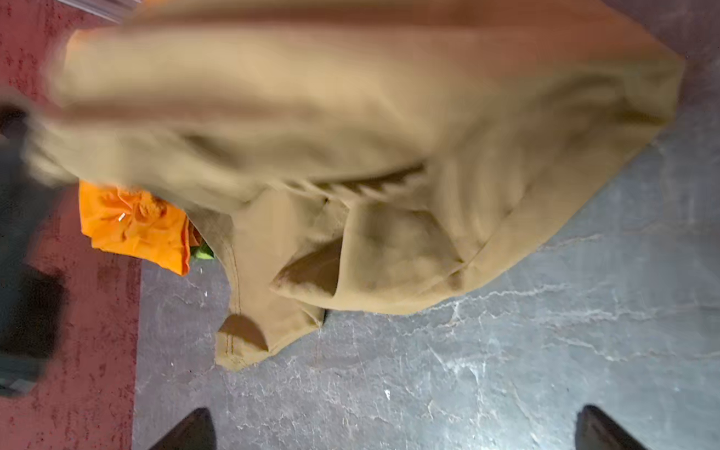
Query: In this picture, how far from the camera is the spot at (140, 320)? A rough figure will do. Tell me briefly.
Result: Approximately 62 cm.
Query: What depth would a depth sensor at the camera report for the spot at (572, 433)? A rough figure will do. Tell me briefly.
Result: It's roughly 16 cm from the lens.
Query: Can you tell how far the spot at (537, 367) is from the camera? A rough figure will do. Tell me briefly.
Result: The spot at (537, 367) sits about 17 cm away.
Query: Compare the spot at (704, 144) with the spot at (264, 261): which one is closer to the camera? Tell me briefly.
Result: The spot at (704, 144), I think.
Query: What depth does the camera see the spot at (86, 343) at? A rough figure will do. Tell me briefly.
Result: About 63 cm.
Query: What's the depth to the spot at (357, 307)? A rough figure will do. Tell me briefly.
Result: Looks like 23 cm.
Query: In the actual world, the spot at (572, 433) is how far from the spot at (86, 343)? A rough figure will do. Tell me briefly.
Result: Estimated: 71 cm.
